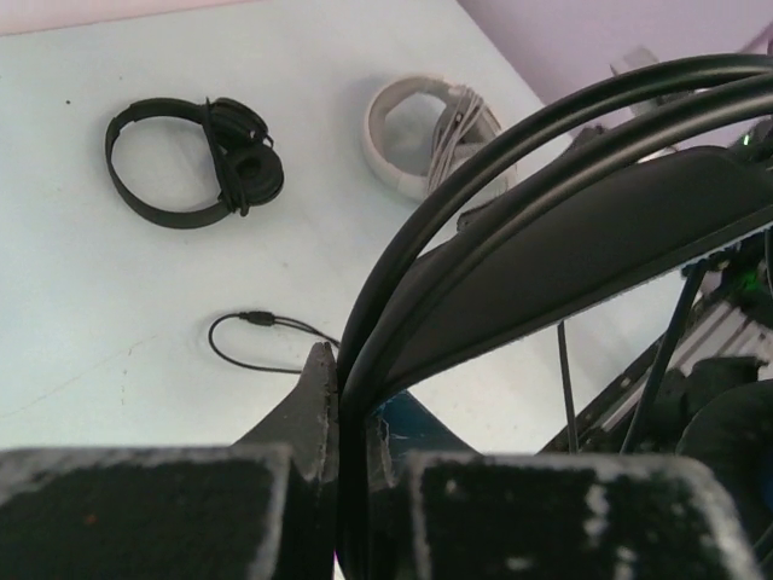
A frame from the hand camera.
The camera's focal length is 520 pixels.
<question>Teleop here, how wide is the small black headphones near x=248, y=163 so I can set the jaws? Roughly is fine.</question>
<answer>About 18 centimetres</answer>
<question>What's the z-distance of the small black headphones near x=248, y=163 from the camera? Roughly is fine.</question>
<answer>About 56 centimetres</answer>
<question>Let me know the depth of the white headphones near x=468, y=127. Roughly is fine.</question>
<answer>About 64 centimetres</answer>
